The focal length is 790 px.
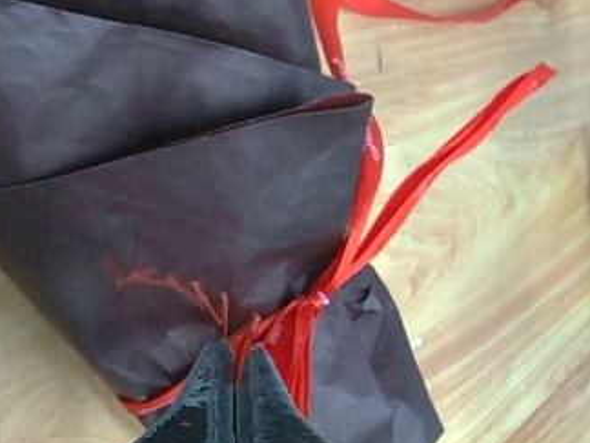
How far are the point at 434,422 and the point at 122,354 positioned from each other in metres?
0.110

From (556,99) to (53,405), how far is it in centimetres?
27.8

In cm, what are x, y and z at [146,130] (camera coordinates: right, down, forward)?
(-2.8, -1.7, 14.9)

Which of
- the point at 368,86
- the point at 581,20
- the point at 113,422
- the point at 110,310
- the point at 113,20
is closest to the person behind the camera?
the point at 113,20

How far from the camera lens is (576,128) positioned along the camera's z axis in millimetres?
389

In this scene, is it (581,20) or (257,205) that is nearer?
(257,205)

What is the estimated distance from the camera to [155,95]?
5.77 inches

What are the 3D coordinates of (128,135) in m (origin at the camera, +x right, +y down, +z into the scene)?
(-0.031, -0.016, 0.147)

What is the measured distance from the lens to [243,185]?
0.160 metres

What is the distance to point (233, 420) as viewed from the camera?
106 millimetres

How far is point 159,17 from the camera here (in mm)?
146

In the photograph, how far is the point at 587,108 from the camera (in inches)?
15.64

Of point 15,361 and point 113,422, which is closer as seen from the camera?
point 15,361

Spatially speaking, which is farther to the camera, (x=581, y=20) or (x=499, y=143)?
(x=581, y=20)

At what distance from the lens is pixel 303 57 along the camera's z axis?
168 millimetres

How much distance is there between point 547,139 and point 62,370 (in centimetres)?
26.0

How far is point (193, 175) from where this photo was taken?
15.3cm

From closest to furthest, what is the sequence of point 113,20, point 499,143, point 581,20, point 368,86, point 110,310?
1. point 113,20
2. point 110,310
3. point 368,86
4. point 499,143
5. point 581,20

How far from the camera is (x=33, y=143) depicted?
0.135m

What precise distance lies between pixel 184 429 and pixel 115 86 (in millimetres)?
68

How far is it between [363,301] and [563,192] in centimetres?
19.5

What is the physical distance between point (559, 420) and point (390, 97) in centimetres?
20.3

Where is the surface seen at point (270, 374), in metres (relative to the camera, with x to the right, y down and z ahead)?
(-0.004, 0.024, 0.124)
